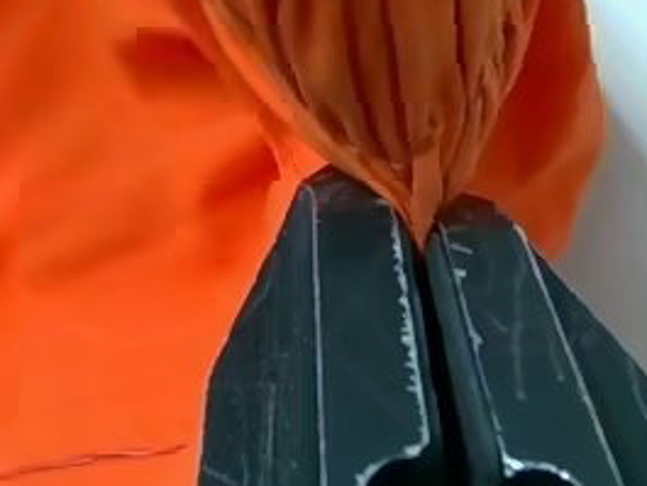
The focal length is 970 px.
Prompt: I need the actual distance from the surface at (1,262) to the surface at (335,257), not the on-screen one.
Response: 12.9 cm

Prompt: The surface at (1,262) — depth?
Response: 18.5 cm

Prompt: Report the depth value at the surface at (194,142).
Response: 18.5 cm

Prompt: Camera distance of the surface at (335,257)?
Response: 7.3 cm

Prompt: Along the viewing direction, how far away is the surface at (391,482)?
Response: 5.9 cm

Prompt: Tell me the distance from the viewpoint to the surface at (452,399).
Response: 6.6 cm

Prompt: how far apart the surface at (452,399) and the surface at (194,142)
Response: 12.7 cm

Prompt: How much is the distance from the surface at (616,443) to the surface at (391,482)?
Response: 1.5 cm

